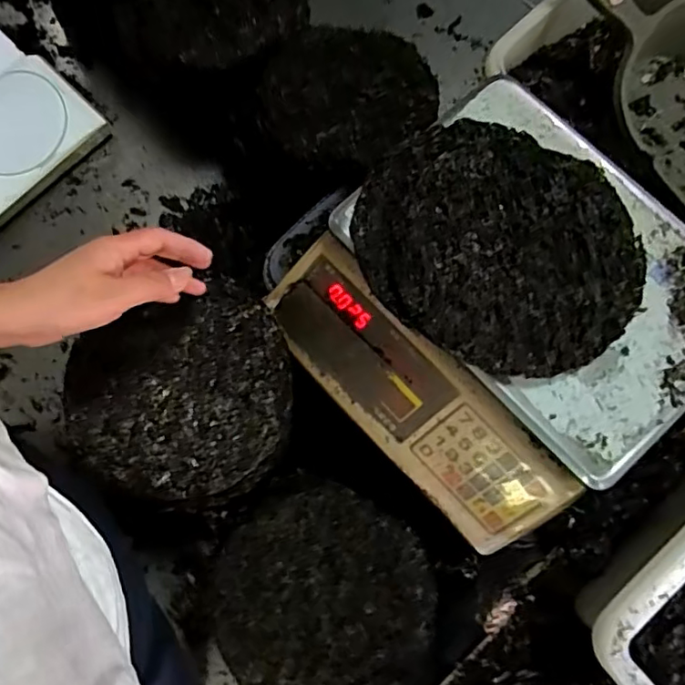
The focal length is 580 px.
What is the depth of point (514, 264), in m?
0.482
